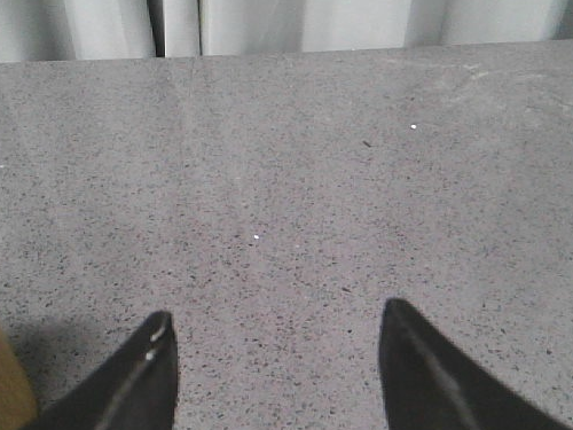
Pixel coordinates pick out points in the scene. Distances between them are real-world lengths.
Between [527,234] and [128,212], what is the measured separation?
0.30 m

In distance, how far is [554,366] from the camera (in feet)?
1.11

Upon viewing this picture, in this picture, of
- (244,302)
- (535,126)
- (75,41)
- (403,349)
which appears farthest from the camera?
(75,41)

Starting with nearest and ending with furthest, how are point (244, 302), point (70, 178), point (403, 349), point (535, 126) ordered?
point (403, 349) < point (244, 302) < point (70, 178) < point (535, 126)

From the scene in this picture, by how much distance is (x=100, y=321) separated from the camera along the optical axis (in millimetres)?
361

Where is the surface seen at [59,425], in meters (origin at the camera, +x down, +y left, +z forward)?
(0.027, 0.029, 0.073)

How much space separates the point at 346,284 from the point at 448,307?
66 millimetres

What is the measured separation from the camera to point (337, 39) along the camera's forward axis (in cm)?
66.7

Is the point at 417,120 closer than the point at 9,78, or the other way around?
the point at 417,120

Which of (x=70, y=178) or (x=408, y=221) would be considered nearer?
(x=408, y=221)

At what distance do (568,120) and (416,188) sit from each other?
18.5 cm

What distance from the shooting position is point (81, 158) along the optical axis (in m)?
0.49

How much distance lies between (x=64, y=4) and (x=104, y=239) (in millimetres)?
336

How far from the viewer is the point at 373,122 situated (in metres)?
0.53

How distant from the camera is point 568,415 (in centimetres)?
31.5

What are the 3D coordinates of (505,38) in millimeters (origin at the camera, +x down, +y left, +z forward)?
(-210, -261, 674)

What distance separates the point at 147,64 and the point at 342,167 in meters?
0.27

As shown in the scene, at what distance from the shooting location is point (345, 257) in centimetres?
40.2

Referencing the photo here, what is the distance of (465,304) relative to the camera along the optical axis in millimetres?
372

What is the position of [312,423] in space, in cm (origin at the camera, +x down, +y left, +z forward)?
(11.2, -1.4, 31.2)

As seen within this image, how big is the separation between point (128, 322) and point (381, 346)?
0.28m

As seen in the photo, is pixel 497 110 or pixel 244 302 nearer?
pixel 244 302

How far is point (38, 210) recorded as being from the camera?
0.44 metres
